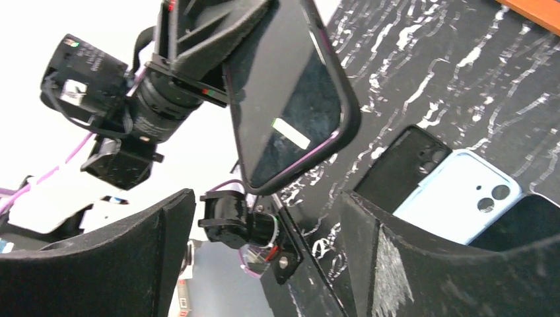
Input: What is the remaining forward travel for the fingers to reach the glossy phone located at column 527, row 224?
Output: 3.0 centimetres
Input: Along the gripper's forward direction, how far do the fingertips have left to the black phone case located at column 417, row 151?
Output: 15.6 centimetres
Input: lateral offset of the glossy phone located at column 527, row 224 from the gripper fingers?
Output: Right: 22.3 centimetres
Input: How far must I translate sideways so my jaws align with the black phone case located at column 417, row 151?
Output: Right: 18.2 centimetres
